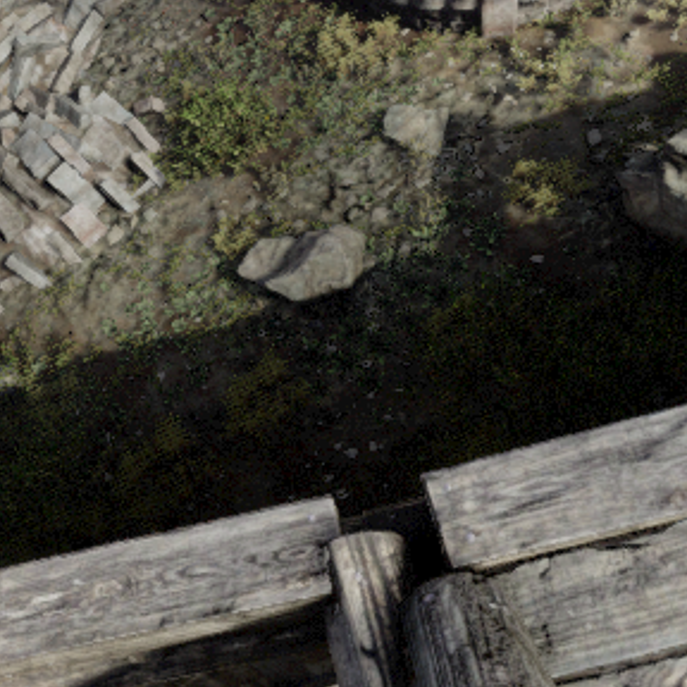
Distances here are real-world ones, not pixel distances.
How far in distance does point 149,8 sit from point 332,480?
26.4ft

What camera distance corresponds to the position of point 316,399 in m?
7.37

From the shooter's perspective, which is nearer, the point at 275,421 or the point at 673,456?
the point at 673,456

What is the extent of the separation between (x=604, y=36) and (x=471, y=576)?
325 inches

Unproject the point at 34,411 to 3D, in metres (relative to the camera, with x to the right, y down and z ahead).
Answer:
(-3.35, 0.74, 7.80)

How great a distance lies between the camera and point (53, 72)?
34.8 feet

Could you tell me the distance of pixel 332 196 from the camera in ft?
28.8

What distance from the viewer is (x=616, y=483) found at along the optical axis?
2927mm

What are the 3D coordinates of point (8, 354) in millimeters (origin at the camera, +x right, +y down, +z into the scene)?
(-3879, 127, 8323)

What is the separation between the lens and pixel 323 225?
8.51 m

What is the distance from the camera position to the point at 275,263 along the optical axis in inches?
319

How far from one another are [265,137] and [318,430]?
403cm

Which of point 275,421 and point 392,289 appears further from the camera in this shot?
point 392,289

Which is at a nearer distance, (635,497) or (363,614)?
(363,614)

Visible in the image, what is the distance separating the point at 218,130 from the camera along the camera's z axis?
30.0ft

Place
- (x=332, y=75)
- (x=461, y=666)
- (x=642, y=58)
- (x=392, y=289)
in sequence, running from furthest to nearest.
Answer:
1. (x=332, y=75)
2. (x=642, y=58)
3. (x=392, y=289)
4. (x=461, y=666)

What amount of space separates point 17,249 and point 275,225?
3.22 metres

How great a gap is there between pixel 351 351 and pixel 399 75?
3.89 m

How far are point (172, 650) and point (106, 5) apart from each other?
1064 centimetres

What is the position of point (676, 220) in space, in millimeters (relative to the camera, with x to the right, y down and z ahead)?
(2772, -1020, 7123)

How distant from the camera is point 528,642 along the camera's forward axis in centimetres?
250

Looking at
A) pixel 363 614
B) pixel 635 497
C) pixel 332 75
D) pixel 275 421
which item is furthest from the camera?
pixel 332 75

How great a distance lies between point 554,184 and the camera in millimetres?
8327
